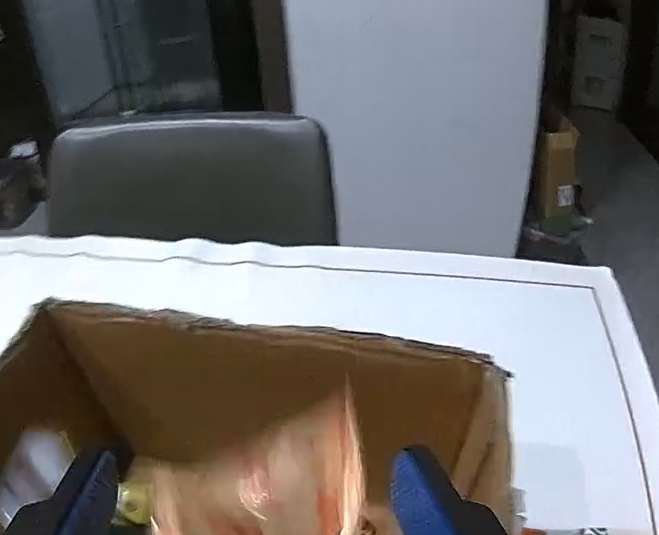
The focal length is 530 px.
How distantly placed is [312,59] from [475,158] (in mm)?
461

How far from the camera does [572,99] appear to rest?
3.04 meters

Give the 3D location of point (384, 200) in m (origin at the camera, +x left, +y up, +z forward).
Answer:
(-0.147, 0.177, 1.390)

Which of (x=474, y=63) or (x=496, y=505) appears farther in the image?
(x=474, y=63)

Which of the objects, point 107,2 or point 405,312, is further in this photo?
point 107,2

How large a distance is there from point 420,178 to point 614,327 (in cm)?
93.3

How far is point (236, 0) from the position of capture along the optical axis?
118.4 cm

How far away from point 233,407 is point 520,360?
260 mm

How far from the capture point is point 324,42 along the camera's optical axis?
45.39 inches

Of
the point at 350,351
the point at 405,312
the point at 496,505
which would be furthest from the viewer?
the point at 405,312

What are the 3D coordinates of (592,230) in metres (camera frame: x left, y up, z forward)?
(-1.035, 0.159, 1.904)

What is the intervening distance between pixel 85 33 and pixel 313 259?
1194mm

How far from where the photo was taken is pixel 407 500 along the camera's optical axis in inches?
4.24

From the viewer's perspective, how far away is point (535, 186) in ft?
4.48

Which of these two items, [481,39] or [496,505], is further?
[481,39]

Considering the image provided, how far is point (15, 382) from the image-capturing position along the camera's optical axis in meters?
0.23

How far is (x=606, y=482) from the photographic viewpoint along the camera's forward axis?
1.056 feet

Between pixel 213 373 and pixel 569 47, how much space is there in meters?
3.46

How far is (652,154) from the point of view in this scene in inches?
99.02

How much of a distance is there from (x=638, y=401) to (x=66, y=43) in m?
1.56

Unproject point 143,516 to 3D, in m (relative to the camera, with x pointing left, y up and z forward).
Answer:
(0.112, -0.153, 0.286)

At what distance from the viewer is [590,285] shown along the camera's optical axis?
49.8cm

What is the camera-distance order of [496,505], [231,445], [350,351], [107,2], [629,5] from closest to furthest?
[496,505] → [350,351] → [231,445] → [107,2] → [629,5]
